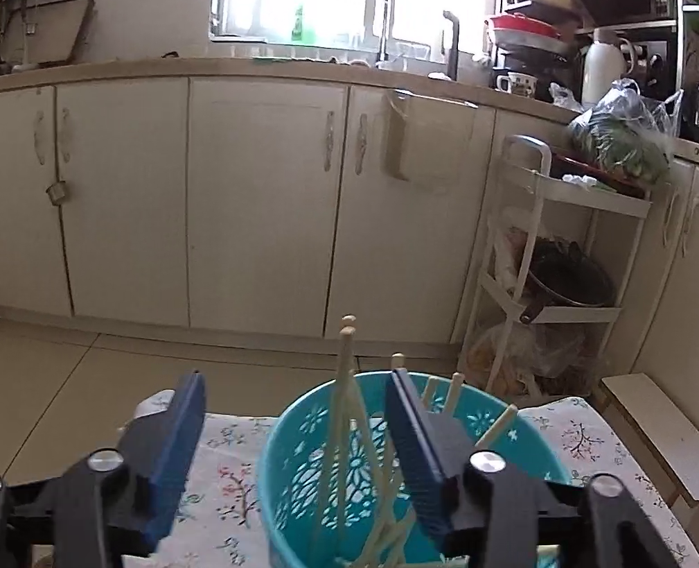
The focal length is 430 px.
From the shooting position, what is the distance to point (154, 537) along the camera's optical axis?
0.062m

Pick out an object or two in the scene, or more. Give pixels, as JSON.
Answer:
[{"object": "basket", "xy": [289, 486]}]

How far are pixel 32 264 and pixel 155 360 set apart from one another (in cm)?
47.4

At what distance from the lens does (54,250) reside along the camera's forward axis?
979 millimetres

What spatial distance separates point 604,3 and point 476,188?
3.112 ft

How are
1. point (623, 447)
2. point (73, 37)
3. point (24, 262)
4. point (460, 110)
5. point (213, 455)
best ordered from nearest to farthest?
point (213, 455) < point (623, 447) < point (460, 110) < point (24, 262) < point (73, 37)

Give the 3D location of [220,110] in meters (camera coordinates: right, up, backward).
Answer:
(-0.290, 0.401, -0.895)

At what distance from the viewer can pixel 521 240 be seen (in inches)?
36.28

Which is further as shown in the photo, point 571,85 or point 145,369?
point 571,85

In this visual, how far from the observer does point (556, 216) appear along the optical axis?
104.3 centimetres

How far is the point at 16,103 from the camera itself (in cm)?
78.9

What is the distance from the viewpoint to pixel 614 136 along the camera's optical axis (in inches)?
29.97

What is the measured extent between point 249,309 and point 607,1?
1618 millimetres

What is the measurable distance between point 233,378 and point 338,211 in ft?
1.679

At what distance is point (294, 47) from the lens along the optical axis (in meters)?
1.340

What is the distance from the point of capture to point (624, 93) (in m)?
0.774

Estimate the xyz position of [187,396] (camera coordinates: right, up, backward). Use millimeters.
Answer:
(-40, -29, -99)

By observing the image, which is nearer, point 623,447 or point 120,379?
point 623,447
